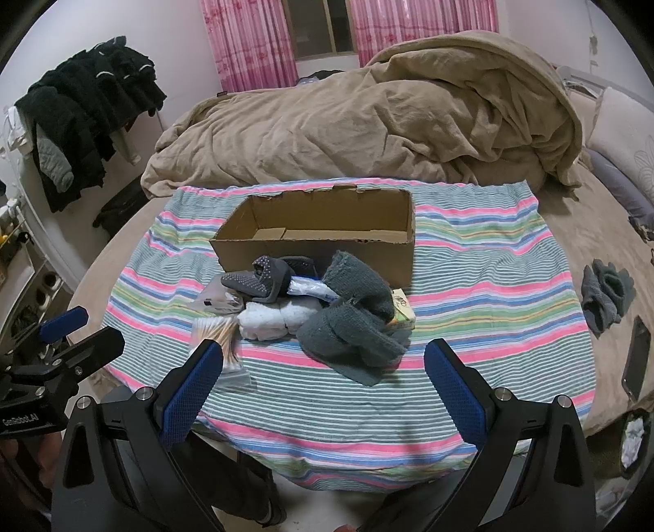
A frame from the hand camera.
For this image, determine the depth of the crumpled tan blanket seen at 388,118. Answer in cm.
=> The depth of the crumpled tan blanket seen at 388,118 is 41.4 cm.
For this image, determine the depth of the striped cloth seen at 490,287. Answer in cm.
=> The depth of the striped cloth seen at 490,287 is 26.3 cm.
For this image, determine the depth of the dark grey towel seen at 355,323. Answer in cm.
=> The depth of the dark grey towel seen at 355,323 is 19.0 cm.
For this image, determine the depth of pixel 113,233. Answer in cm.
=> The depth of pixel 113,233 is 126.9 cm.
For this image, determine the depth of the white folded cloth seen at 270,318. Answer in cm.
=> The depth of the white folded cloth seen at 270,318 is 24.3 cm.
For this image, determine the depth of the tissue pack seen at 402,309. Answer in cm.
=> The depth of the tissue pack seen at 402,309 is 24.8 cm.
